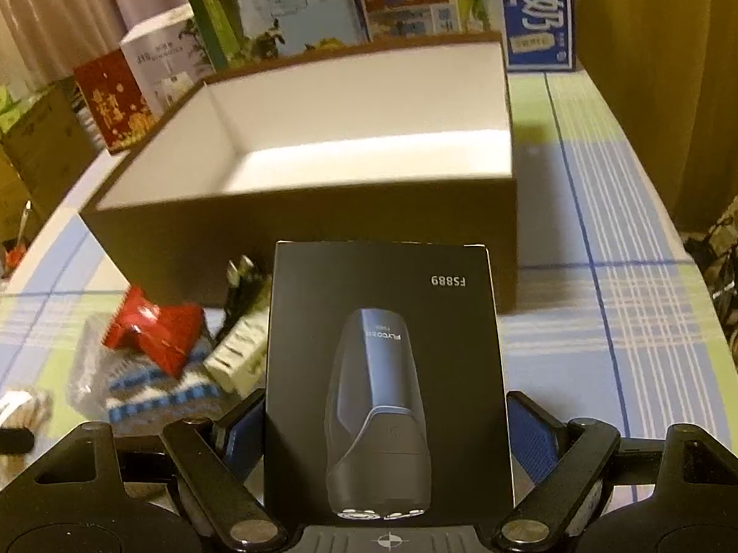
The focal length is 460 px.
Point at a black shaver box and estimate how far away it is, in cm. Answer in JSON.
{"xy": [388, 413], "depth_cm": 10.6}
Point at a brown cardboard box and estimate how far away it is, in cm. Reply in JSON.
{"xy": [48, 145], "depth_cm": 107.2}
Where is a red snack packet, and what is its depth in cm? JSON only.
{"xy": [165, 332], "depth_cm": 28.6}
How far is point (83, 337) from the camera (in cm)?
31.7
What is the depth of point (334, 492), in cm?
10.1
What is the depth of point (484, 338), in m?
0.128
